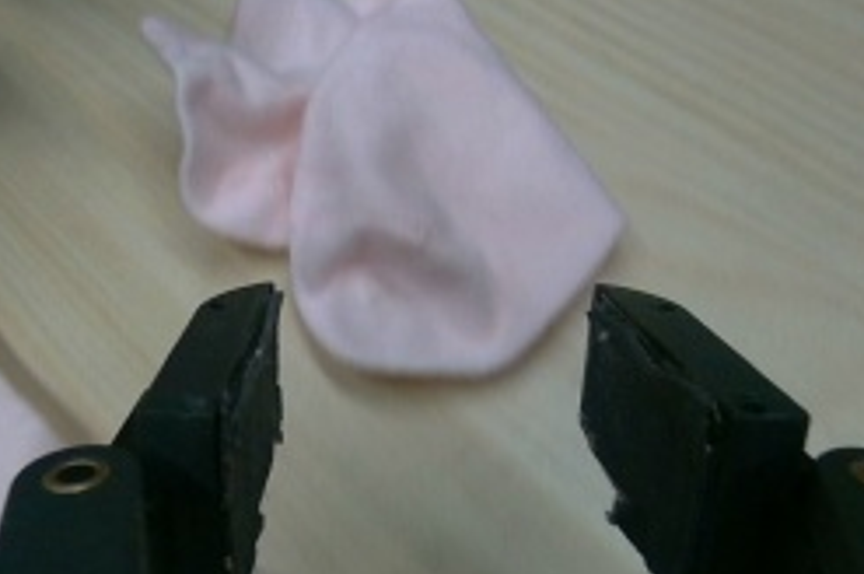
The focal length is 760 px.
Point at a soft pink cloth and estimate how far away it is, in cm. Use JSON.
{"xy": [379, 159], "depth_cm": 16.6}
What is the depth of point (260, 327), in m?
0.088
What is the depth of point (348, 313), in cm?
16.7
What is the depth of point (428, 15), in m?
0.188
